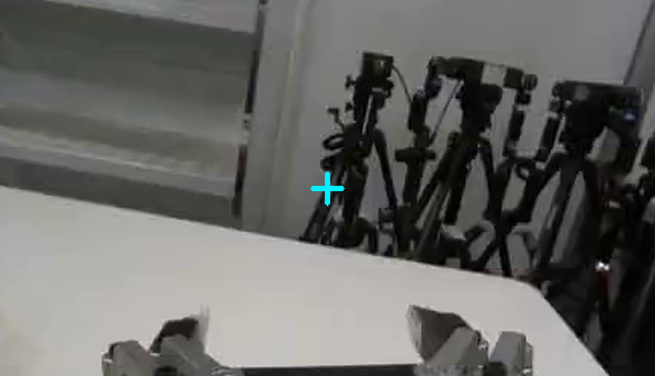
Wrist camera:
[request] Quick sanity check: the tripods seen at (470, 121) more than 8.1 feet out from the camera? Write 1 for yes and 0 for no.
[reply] 0
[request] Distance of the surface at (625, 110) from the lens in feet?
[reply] 4
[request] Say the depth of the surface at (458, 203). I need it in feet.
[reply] 4
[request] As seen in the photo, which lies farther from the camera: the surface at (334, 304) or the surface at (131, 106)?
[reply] surface at (131, 106)
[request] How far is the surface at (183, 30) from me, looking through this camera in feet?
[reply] 5
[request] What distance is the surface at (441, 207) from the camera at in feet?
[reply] 4
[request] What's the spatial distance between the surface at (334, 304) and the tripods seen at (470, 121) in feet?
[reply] 3
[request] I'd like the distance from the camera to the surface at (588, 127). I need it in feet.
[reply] 4
